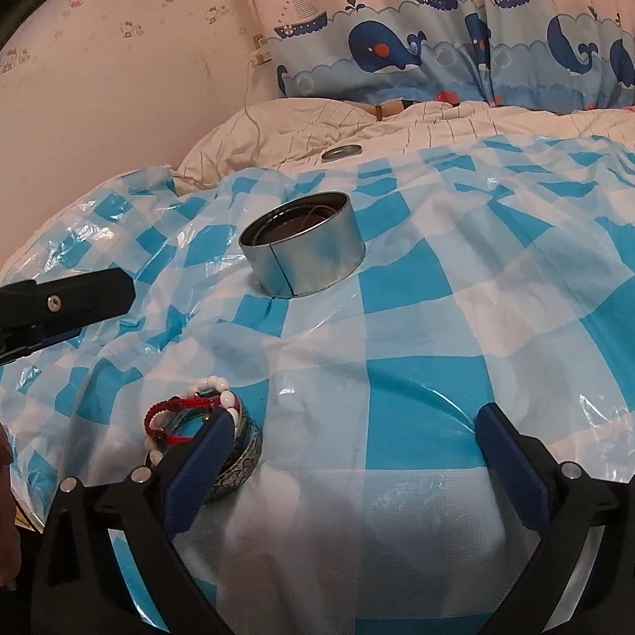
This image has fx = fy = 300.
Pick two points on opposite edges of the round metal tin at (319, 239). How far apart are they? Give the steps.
Real size ≈ 9.2 cm
Endpoints: (251, 268), (357, 224)
Size in the image = √((357 − 251)² + (268 − 224)²) = 115 px
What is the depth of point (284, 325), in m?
0.203
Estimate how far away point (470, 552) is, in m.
0.070
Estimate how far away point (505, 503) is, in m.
0.077
